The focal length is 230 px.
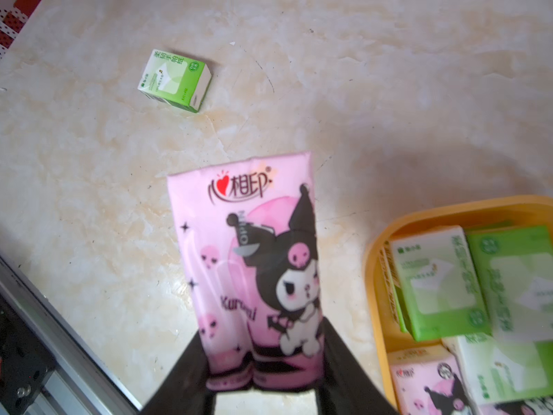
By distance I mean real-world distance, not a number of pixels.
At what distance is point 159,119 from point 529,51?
16.55 inches

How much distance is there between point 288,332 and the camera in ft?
0.231

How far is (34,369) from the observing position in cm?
25.2

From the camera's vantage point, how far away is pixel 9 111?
31.8 cm

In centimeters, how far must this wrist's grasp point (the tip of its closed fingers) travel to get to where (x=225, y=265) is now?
4.3

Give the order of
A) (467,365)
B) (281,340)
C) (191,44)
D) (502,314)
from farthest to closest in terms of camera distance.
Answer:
(191,44), (467,365), (502,314), (281,340)

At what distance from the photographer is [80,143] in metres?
0.300

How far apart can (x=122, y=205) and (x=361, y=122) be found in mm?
304

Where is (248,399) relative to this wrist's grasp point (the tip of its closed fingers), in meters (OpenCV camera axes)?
(-0.024, 0.137, 0.148)

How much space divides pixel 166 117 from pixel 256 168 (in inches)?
10.97

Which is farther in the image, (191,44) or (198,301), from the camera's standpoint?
(191,44)

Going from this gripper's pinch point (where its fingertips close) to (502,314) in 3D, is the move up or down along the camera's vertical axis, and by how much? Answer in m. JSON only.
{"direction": "down", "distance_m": 0.022}

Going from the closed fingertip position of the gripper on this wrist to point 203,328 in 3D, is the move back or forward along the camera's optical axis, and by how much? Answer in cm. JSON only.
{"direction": "back", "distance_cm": 2.3}

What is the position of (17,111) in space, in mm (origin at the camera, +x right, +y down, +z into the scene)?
(-384, -132, 317)

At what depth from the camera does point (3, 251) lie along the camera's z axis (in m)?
0.292

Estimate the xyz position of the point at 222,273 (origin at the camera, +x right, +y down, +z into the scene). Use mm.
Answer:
(-17, 19, 71)

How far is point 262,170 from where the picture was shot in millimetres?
70

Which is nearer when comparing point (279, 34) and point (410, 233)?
point (410, 233)

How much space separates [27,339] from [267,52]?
1.446ft

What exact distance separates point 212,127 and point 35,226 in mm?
271

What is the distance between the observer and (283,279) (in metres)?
0.070

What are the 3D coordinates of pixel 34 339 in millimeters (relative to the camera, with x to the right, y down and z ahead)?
(-298, 151, 266)

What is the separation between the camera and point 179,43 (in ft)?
0.995

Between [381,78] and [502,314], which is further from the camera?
[381,78]

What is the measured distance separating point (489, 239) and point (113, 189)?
0.387 m

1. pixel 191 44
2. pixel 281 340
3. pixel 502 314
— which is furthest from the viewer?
pixel 191 44

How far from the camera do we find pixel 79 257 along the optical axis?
0.920 ft
